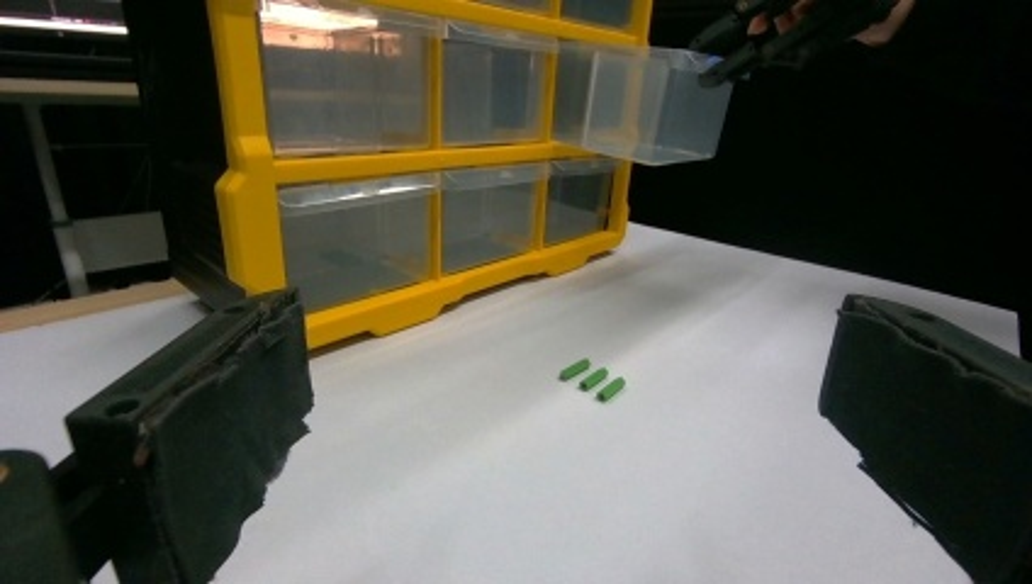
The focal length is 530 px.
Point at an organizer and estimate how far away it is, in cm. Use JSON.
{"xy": [414, 176], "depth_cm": 35.2}
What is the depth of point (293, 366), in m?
0.090
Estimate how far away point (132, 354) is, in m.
0.317
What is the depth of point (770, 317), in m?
0.435
